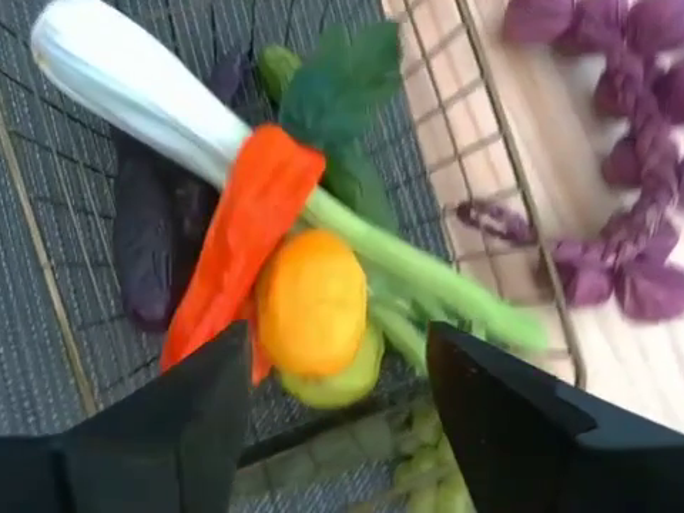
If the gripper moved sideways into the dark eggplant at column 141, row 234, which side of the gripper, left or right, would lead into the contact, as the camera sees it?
left

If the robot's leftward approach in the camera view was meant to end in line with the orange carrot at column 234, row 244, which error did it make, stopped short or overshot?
stopped short

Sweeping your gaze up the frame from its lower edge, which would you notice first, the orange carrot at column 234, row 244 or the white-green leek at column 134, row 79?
the orange carrot

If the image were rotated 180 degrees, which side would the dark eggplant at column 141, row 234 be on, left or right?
right

